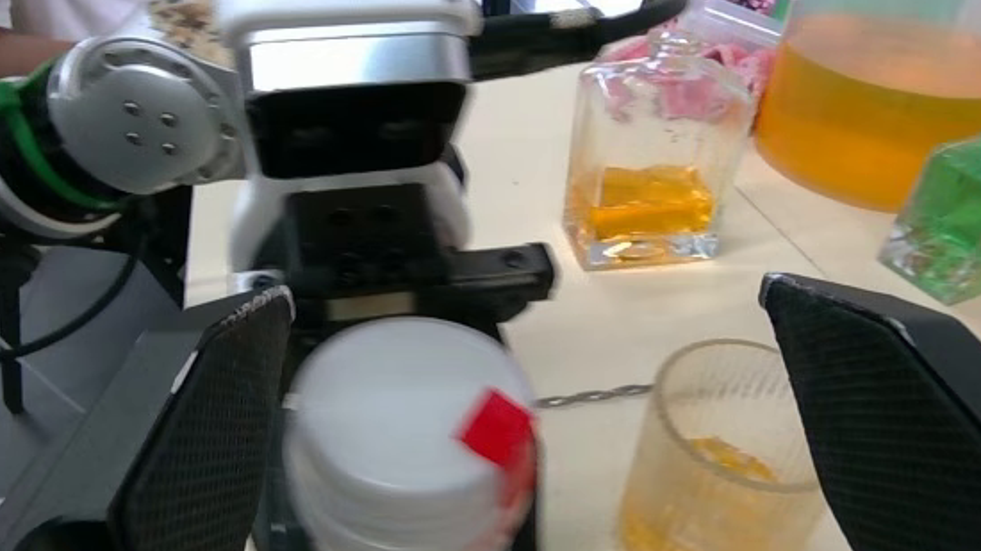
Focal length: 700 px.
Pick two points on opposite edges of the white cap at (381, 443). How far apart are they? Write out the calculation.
Actual size ≈ 2.9 cm
Edges: (290, 428), (487, 461)
Apparent size = √((487 − 290)² + (461 − 428)²) = 200 px
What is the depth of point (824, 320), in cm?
8.7
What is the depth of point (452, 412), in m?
0.102
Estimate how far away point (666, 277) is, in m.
0.443
